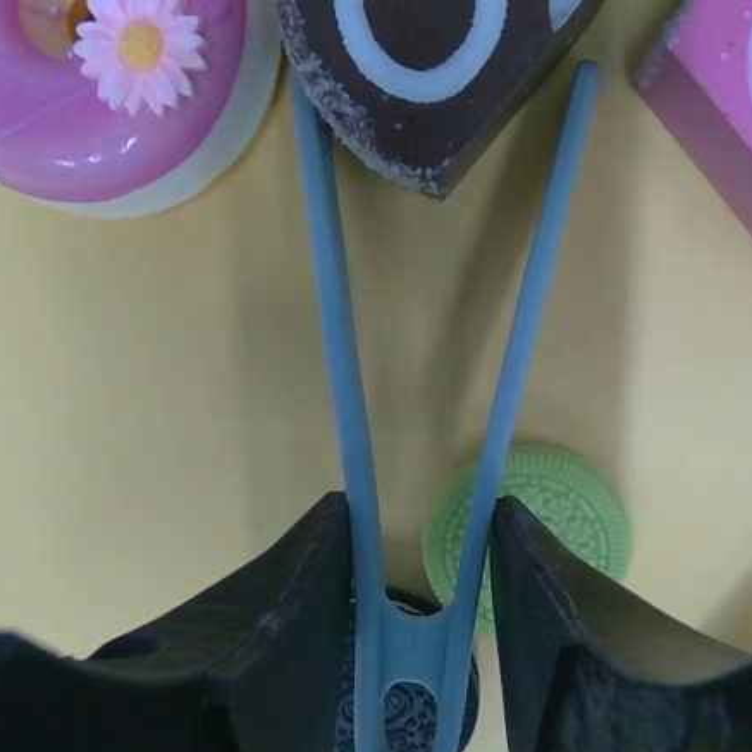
For the quickest grab of the pink doughnut, should the gripper parked at the right or left edge of the picture be used?
=> left
If I tell a helper to swap the pink doughnut with the brown swirl pastry, in which direction would they carry the pink doughnut across the image, left or right?
=> right
Does hugging the left side of the frame give less or more clearance from the yellow tray near (33, 431) than hugging the right side?
=> less
